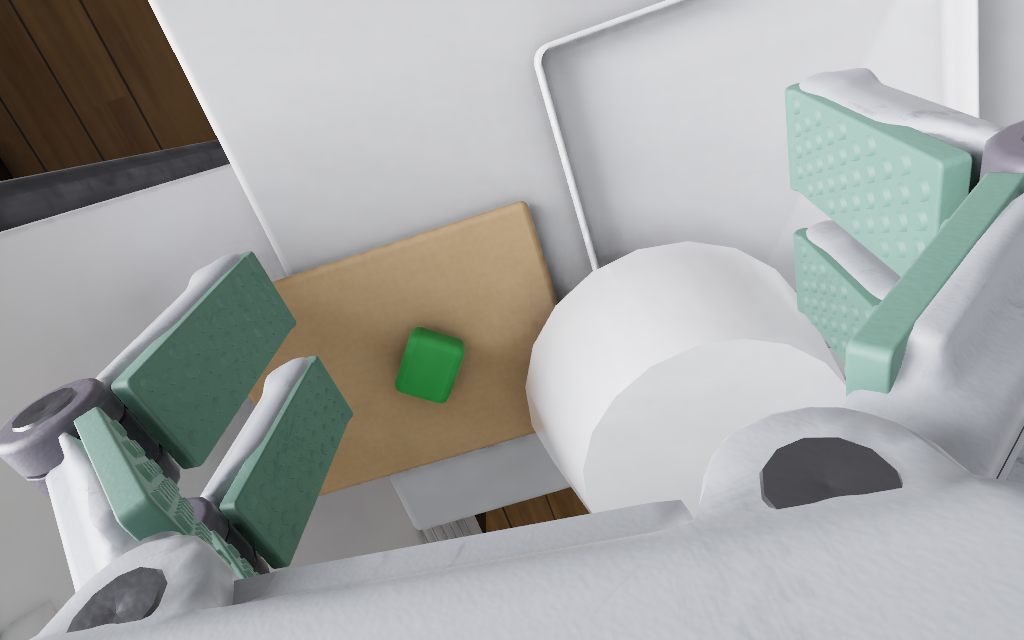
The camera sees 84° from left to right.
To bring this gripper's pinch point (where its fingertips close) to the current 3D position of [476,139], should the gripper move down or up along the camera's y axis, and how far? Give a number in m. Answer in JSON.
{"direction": "up", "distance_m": 0.138}

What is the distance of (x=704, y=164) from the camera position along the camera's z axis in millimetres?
477

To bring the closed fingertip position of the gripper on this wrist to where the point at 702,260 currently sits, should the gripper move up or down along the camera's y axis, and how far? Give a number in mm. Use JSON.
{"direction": "up", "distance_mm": 33}

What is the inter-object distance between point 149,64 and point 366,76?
1148 millimetres

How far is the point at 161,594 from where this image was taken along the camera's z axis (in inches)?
1.87

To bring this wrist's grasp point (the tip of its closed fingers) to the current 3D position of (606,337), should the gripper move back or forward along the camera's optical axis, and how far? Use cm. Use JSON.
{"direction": "forward", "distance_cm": 25.0}

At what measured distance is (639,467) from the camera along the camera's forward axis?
36.5cm

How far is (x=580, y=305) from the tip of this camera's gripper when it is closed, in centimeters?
29.2

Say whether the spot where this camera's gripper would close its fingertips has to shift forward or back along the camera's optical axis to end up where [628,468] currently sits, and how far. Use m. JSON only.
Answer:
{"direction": "forward", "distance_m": 0.236}

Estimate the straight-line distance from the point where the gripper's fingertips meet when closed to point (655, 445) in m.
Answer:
0.261

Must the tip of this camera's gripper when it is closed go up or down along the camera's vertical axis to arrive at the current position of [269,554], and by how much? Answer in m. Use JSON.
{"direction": "down", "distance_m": 0.055}

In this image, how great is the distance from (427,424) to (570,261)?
0.206 m

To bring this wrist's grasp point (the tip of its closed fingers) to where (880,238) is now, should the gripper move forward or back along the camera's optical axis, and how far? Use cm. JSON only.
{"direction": "back", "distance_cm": 4.4}

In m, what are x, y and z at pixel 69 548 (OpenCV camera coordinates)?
(-0.051, 0.027, 0.066)

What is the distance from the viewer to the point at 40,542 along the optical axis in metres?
0.392

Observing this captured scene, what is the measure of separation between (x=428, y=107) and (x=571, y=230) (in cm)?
15.5

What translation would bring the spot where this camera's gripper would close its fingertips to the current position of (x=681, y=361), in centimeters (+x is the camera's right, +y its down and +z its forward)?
(9.6, 3.4, 20.9)

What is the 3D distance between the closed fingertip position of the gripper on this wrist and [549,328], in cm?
31.0

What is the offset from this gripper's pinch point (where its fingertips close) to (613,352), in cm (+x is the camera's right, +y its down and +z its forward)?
(6.1, 3.0, 23.8)

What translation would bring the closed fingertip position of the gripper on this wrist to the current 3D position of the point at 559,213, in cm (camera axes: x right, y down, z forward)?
(3.7, -8.2, 36.2)
